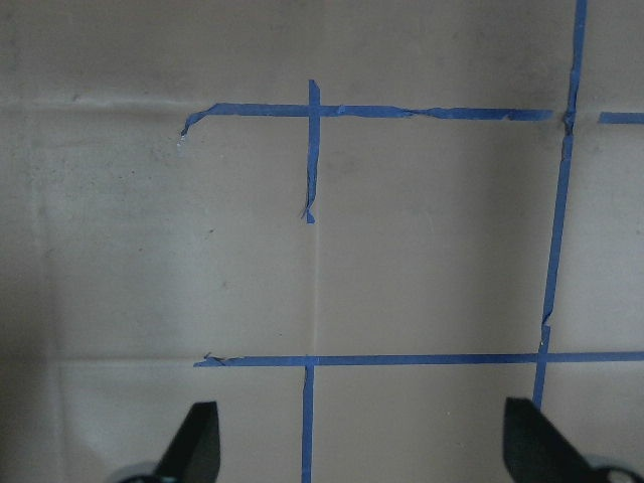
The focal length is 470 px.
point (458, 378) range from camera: 481mm
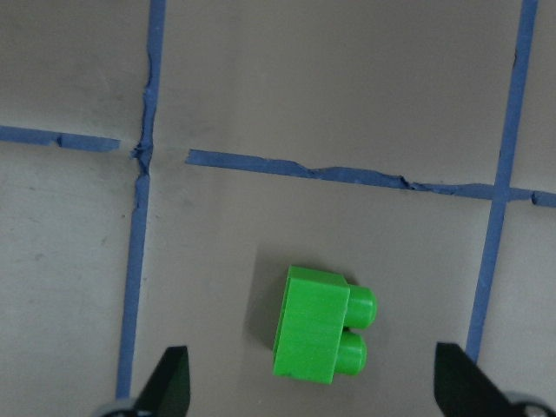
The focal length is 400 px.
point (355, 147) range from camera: 267mm
